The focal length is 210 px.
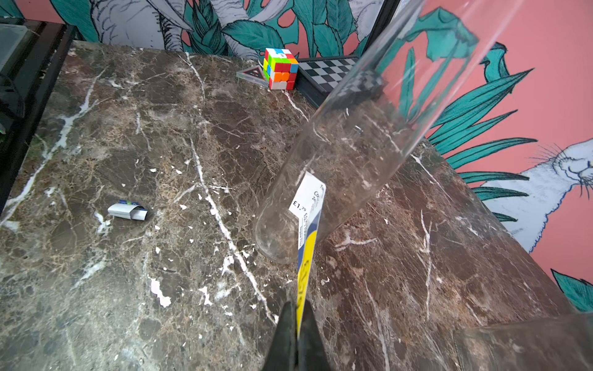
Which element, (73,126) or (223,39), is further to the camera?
(223,39)

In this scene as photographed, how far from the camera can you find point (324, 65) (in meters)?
0.508

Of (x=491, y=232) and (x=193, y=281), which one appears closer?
(x=193, y=281)

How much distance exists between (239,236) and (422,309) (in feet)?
0.803

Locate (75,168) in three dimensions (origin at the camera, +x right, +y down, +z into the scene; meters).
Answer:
(-0.267, -0.026, 0.253)

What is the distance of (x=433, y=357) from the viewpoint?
0.765 feet

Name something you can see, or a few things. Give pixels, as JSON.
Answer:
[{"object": "bottle", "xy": [353, 154]}, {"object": "white-and-yellow price label", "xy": [308, 205]}]

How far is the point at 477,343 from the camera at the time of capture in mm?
251

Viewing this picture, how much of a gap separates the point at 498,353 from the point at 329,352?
8.61 inches

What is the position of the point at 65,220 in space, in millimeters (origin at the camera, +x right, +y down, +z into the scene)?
(-242, 29, 220)

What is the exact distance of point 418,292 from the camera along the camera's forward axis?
0.897 ft

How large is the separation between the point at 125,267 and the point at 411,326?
0.323 metres

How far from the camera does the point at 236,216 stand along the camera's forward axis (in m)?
0.271

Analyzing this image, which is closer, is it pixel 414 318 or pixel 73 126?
pixel 414 318

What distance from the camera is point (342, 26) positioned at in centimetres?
58.5

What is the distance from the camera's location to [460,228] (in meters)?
0.360

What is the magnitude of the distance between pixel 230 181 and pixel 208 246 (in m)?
0.092

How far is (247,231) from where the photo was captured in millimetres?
263
